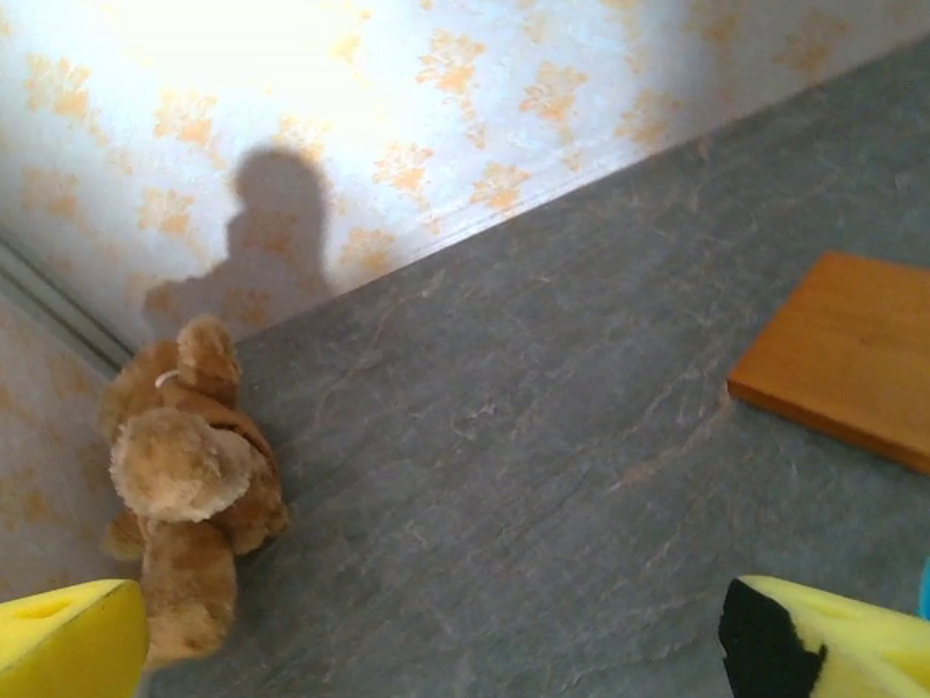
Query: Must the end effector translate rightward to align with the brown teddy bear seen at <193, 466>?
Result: no
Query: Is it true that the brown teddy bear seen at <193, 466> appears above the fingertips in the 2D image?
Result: yes
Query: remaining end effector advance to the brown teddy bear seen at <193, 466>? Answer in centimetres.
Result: 21.7 centimetres
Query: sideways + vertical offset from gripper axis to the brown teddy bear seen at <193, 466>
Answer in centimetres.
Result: 12.7 centimetres to the left and 11.9 centimetres down
